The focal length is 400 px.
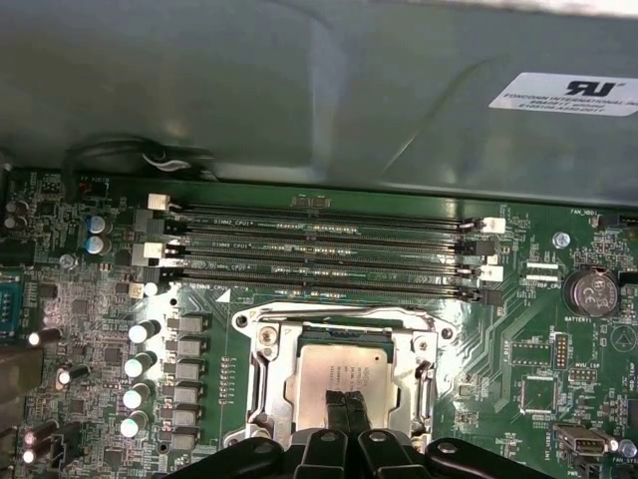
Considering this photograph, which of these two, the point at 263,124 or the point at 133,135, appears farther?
the point at 133,135

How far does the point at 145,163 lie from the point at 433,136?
0.394 feet

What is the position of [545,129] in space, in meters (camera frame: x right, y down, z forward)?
(0.056, -0.028, 0.097)

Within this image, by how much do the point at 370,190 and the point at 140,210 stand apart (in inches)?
4.15

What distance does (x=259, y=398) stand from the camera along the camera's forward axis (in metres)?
0.17

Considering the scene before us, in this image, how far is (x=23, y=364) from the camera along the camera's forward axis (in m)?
0.17

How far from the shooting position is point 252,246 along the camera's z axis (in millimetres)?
180

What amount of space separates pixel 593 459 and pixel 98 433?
0.22m

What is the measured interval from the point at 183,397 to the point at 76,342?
0.06 meters

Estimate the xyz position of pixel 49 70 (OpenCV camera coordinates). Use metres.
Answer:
(-0.062, -0.040, 0.089)

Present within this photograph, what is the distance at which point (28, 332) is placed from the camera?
7.02 inches

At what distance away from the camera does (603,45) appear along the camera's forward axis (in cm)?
6.0

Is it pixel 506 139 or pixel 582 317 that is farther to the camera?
pixel 582 317

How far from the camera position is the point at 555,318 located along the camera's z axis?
18.3 centimetres

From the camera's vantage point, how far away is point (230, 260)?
0.18 m

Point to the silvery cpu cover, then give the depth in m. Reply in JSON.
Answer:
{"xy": [414, 370], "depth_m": 0.174}

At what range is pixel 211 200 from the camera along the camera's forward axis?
181 mm

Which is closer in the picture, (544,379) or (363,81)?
(363,81)
